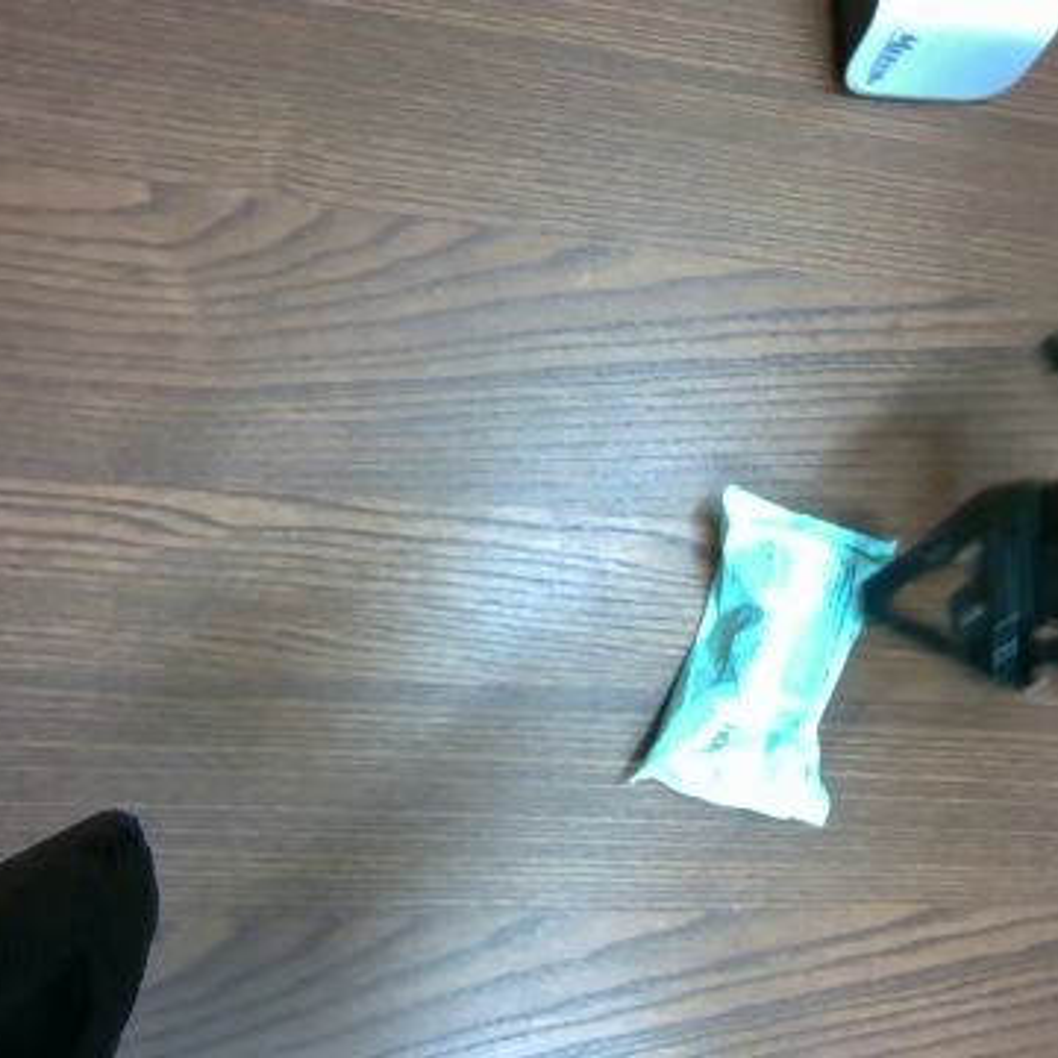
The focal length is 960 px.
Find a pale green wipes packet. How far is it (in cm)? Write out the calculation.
Location: (736, 747)
Opposite edges: (727, 804), (818, 521)
Size in pixels = sqrt((818 - 727)**2 + (804 - 521)**2) = 297 px
Actual size ~ 12.5 cm
Depth = focal length * actual size / size in pixels = 960 * 12.5 / 297 = 40.4 cm
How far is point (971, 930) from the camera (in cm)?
42.5
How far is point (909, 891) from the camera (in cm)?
42.0
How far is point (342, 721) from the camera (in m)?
0.375
